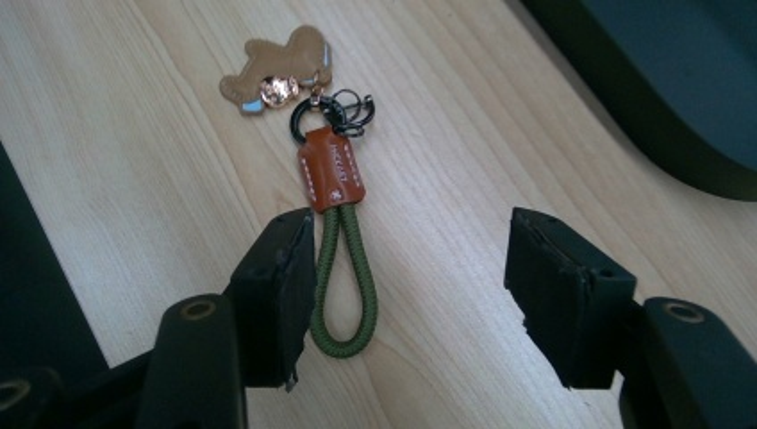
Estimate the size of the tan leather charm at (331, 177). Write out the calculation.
Actual size ≈ 3.8 cm
Opposite edges: (316, 129), (340, 204)
Size in the image = √((340 - 316)² + (204 - 129)²) = 79 px
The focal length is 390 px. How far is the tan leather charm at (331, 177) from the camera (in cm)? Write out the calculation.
Distance = focal length · actual size / size in the image = 390 · 3.8 / 79 = 18.8 cm
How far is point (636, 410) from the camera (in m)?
0.065
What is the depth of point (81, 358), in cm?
16.9
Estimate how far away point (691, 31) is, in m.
0.211
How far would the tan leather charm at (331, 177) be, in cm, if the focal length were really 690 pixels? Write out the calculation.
Distance = focal length · actual size / size in the image = 690 · 3.8 / 79 = 33.2 cm
